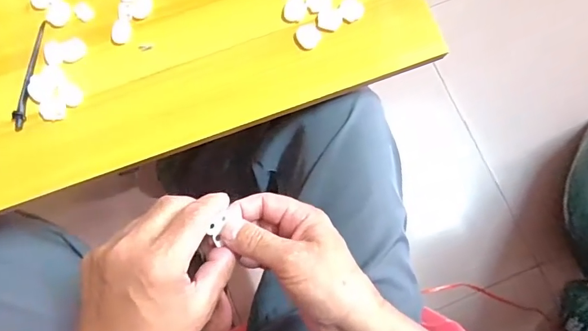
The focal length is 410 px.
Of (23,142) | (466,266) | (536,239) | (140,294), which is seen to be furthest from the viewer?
(466,266)

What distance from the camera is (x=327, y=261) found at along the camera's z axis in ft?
0.941

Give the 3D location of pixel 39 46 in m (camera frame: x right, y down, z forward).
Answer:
(-0.239, -0.112, 0.376)

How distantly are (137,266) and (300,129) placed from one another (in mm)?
223

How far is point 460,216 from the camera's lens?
98.9cm

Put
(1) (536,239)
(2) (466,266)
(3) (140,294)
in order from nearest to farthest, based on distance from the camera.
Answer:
(3) (140,294)
(1) (536,239)
(2) (466,266)

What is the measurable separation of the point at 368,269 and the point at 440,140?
694 mm

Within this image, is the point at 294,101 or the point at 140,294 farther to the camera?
the point at 294,101

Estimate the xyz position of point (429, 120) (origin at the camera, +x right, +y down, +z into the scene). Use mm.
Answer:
(327, -107, 1020)

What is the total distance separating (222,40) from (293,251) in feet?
0.711

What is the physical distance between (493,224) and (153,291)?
33.44 inches

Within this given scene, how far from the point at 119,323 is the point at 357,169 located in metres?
0.246

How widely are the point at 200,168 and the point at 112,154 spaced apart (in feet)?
0.650

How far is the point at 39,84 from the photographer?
0.365 m

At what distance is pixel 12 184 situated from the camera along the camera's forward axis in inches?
14.16

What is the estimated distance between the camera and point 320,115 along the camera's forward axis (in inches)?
16.09

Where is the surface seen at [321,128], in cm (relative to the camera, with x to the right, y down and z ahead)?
(2.6, -3.6, 40.4)

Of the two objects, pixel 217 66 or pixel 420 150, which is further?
pixel 420 150

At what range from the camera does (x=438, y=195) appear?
40.69 inches

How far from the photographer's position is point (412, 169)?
3.551ft

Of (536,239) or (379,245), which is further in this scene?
(536,239)

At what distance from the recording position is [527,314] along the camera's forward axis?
0.793 m

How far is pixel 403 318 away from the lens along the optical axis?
292mm
